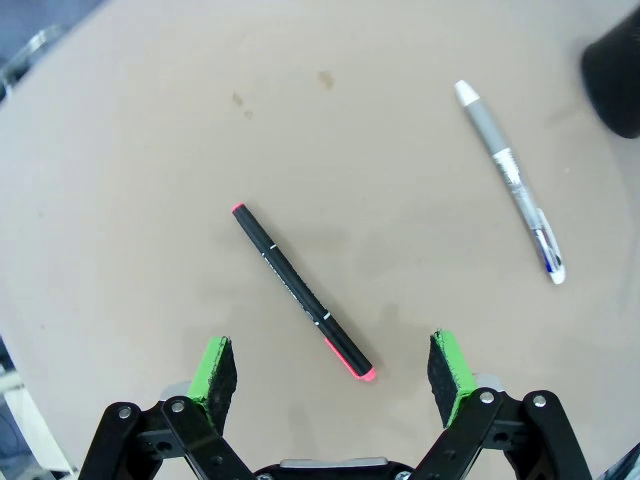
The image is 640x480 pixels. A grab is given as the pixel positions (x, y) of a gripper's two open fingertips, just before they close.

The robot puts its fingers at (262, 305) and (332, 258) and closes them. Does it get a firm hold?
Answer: Yes

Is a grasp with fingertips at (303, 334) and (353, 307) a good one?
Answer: Yes

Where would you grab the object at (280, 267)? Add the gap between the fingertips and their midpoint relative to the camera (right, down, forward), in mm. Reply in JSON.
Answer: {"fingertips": [[285, 309], [326, 278]], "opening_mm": 32, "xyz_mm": [-8, 30, 215]}

